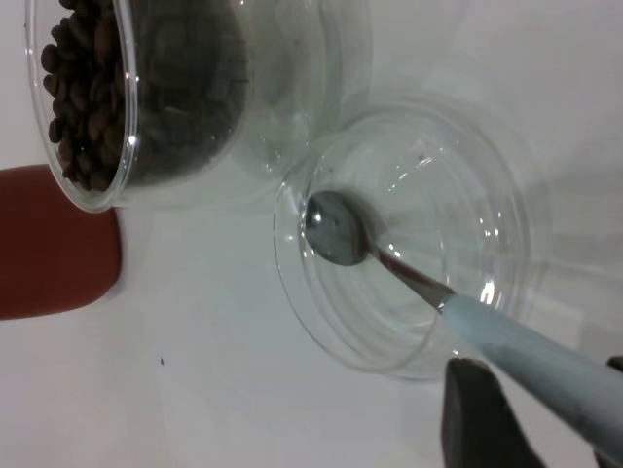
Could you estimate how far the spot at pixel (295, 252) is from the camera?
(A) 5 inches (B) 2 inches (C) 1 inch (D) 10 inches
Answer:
(D) 10 inches
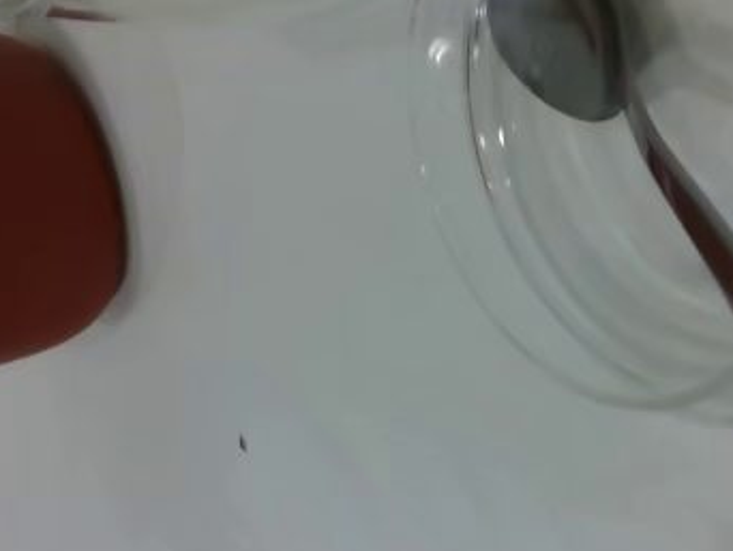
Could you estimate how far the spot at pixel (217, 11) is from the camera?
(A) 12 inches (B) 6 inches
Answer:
(A) 12 inches
